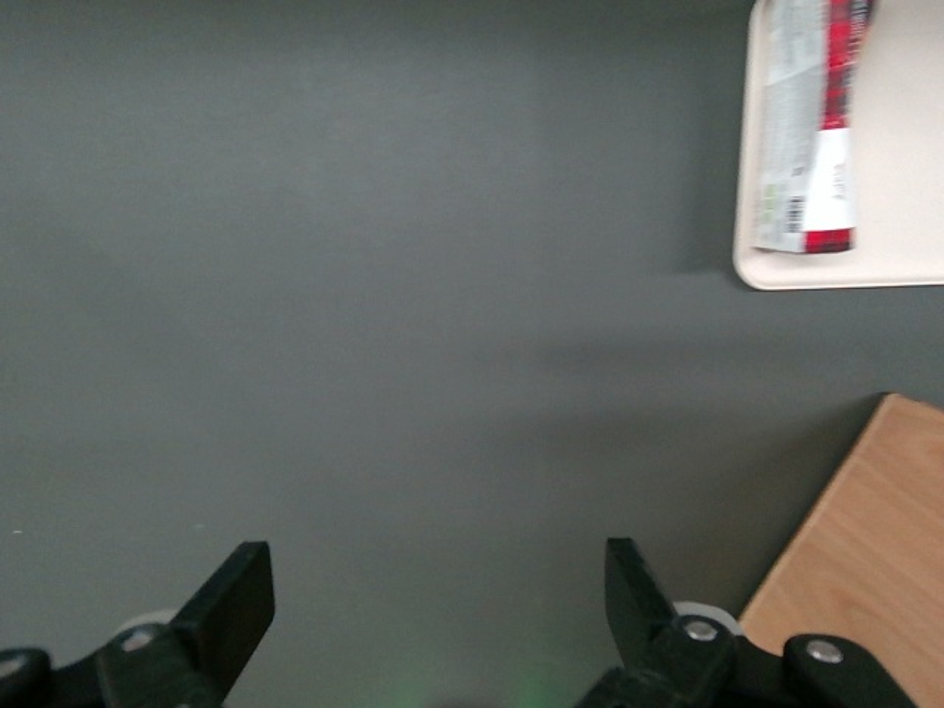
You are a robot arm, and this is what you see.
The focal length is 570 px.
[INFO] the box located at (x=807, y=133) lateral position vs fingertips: right: 27.1 cm
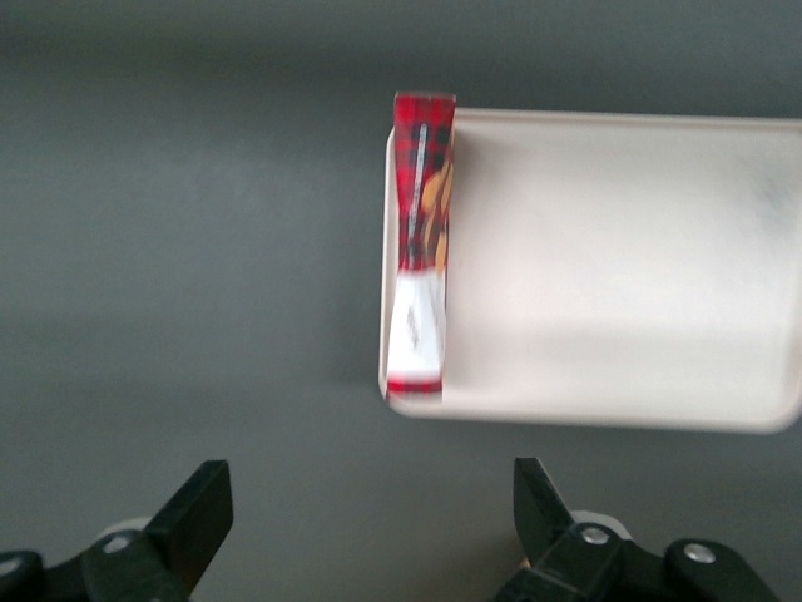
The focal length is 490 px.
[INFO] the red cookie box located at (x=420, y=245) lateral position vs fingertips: right: 2.4 cm
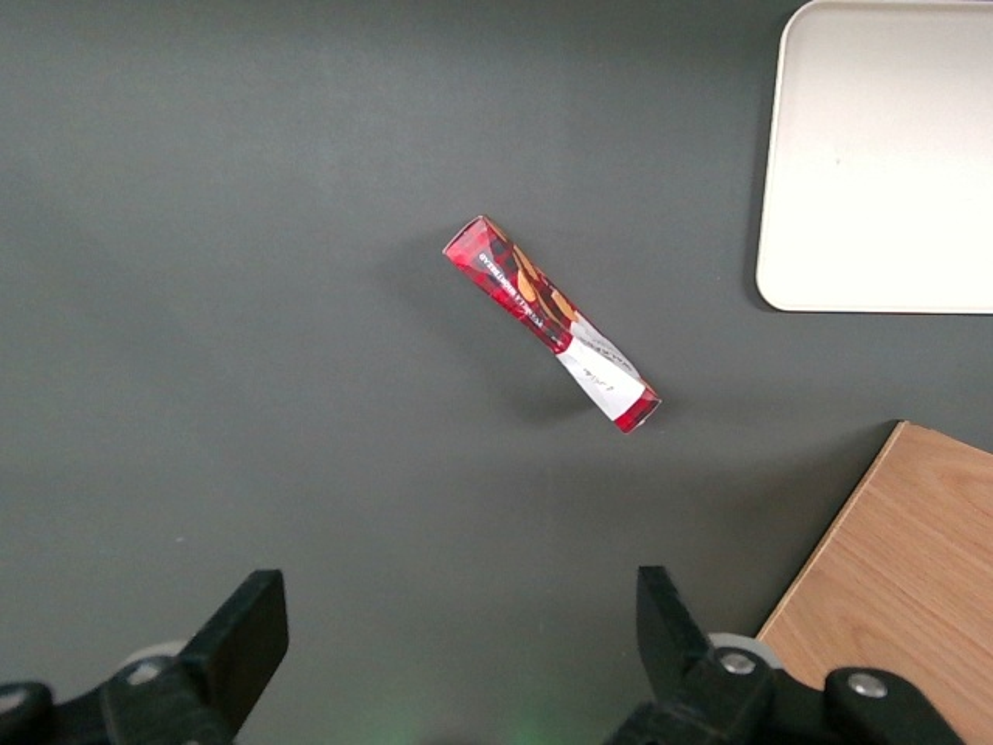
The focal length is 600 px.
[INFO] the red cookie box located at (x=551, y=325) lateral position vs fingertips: right: 5.3 cm
